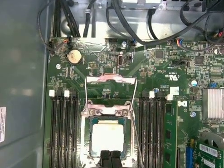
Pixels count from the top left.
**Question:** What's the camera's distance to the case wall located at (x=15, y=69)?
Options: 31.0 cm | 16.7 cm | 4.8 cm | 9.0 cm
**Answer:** 16.7 cm

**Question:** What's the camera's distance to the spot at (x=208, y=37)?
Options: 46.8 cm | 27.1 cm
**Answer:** 27.1 cm

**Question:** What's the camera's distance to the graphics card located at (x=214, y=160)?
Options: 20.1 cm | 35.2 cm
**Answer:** 20.1 cm

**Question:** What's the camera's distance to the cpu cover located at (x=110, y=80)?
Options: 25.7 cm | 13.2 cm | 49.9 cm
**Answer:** 25.7 cm

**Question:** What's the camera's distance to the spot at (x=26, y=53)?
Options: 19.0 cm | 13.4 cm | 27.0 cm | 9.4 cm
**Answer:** 19.0 cm

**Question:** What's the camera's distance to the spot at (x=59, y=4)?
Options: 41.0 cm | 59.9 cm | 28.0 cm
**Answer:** 28.0 cm

